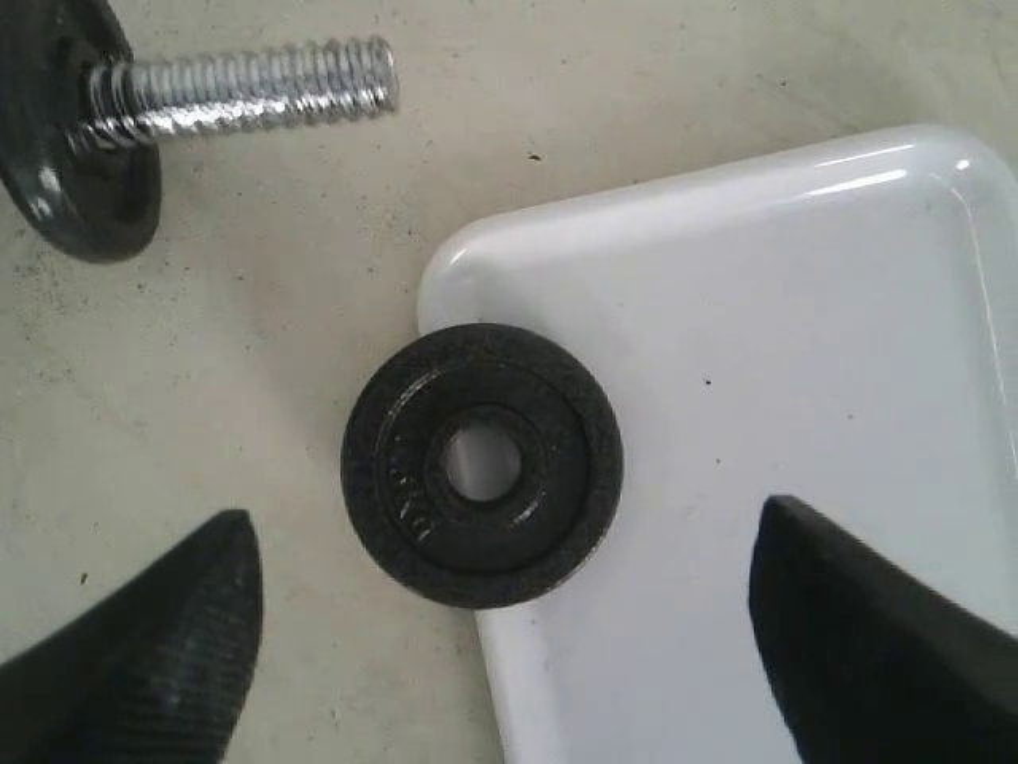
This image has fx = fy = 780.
Query: Judging by the image, how wide do you think the black plate seen at (481, 465) is, in m?
Result: 0.089 m
Query: In this picture, how far from the camera is the black plate seen at (481, 465), in m?
Result: 0.259 m
